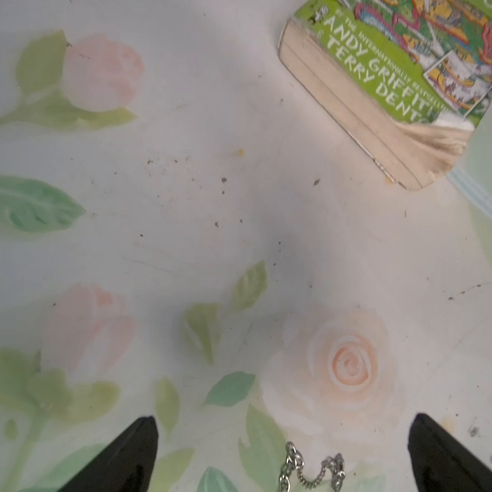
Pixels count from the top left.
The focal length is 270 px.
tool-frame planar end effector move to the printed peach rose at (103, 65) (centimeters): 9.9 left, then 11.1 up
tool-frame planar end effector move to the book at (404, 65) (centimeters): 7.7 right, then 11.4 up
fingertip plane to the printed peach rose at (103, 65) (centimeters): 12.0
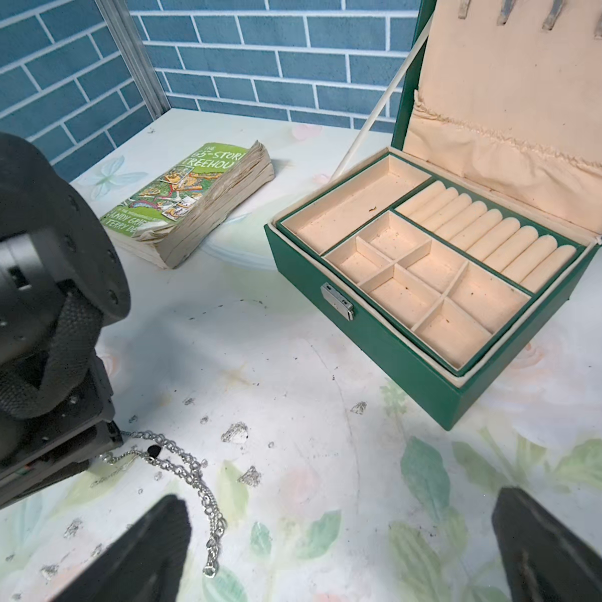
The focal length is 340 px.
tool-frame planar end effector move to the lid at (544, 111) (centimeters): 17.7 right, then 10.2 up
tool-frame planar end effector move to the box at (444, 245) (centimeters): 9.3 right, then 0.6 up
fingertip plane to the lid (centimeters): 26.8
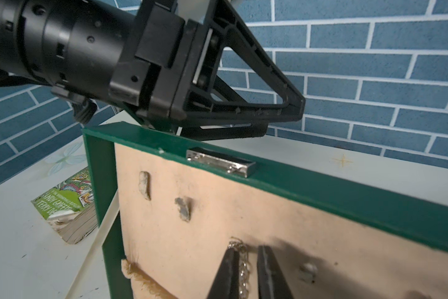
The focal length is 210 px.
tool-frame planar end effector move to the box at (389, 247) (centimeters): 5.7 right, then 1.5 up
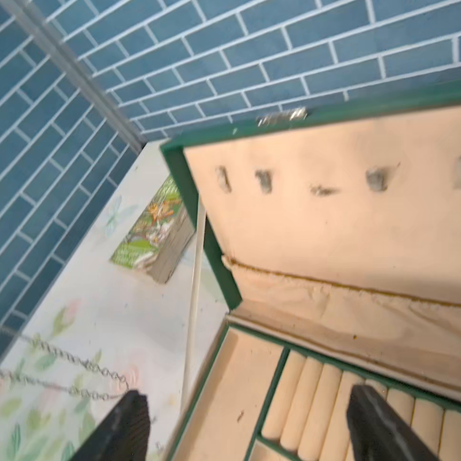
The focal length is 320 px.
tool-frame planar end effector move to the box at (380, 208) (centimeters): 8.5 right, then 0.4 up
